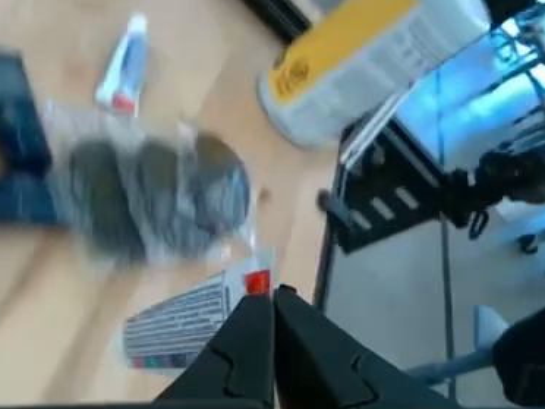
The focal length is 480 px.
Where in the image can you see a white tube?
(191, 317)

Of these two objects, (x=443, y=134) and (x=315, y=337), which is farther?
(x=443, y=134)

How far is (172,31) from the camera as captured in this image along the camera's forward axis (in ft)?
1.539

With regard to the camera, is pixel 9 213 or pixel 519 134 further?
pixel 519 134

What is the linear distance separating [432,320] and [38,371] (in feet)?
7.811

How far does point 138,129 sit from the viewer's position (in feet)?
1.249

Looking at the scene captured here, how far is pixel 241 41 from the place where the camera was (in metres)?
0.554

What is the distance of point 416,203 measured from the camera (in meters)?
0.758

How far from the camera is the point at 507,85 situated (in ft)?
16.305

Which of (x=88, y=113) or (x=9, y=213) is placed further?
(x=88, y=113)

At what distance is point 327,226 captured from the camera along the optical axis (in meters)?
0.519

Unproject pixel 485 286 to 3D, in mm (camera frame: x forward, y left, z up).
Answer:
(3031, -1301, -507)

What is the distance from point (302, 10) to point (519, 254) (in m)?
3.643

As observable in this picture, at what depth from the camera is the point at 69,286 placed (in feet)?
0.928

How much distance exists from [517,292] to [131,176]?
11.815 feet

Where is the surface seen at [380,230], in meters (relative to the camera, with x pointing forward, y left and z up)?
(0.795, -0.173, -0.044)

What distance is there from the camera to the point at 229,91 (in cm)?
49.6

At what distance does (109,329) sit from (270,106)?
313 mm
